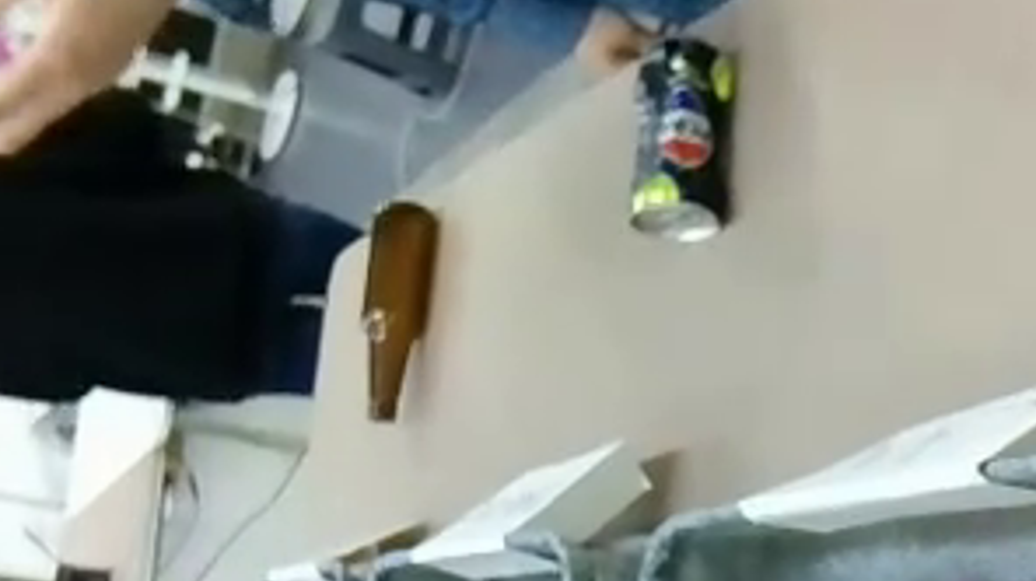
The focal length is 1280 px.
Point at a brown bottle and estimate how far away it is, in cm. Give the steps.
Location: (404, 239)
Edge pixels: (380, 422), (409, 203)
Span in the image = sqrt((409 - 380)^2 + (422 - 203)^2) = 221 px
Real span ≈ 19.2 cm
Depth = focal length * real span / span in the image = 1280 * 19.2 / 221 = 111.2 cm
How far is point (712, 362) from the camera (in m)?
0.709
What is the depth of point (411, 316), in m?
1.082
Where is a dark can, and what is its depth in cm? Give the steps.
Location: (684, 176)
Edge pixels: (679, 239), (686, 40)
Span in the image = sqrt((686 - 679)^2 + (239 - 40)^2) = 199 px
Real span ≈ 11.6 cm
Depth = focal length * real span / span in the image = 1280 * 11.6 / 199 = 74.6 cm
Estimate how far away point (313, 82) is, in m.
5.163
